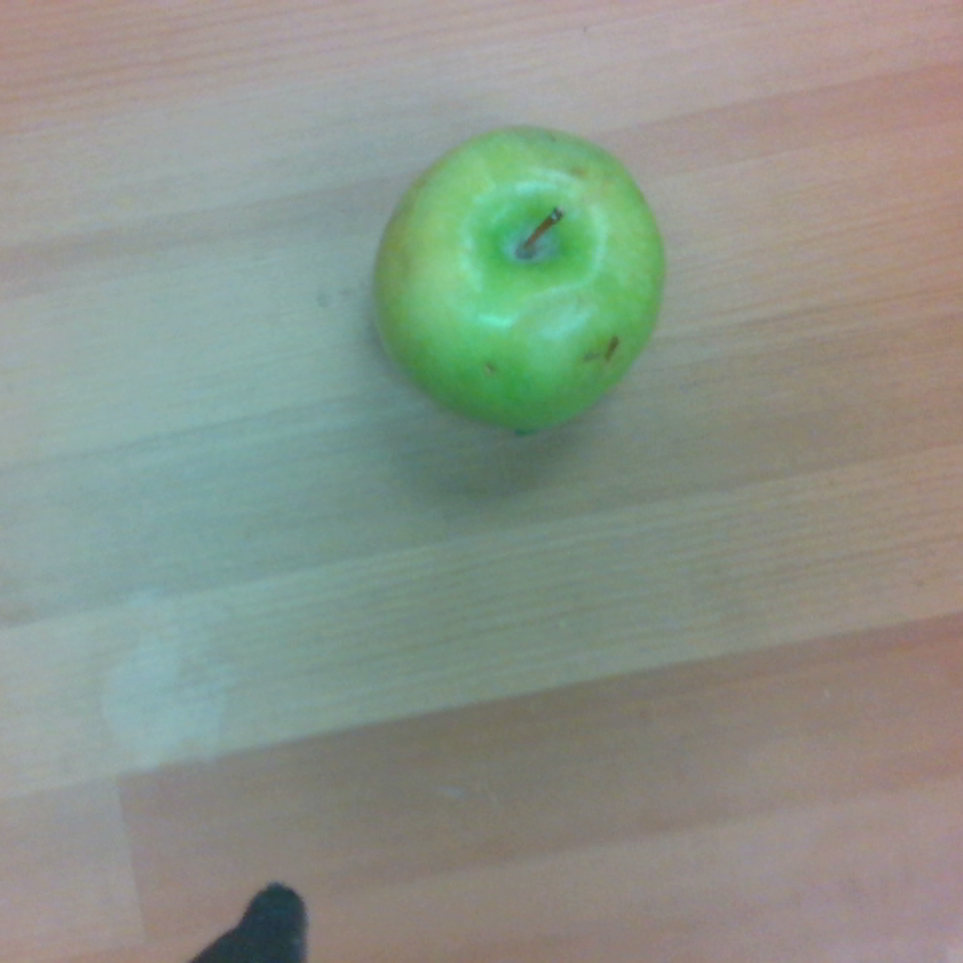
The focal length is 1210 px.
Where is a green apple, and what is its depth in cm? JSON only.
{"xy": [518, 281], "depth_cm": 26.5}
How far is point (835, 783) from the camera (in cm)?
31.8
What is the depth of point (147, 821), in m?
0.314
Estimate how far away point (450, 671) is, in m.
0.317
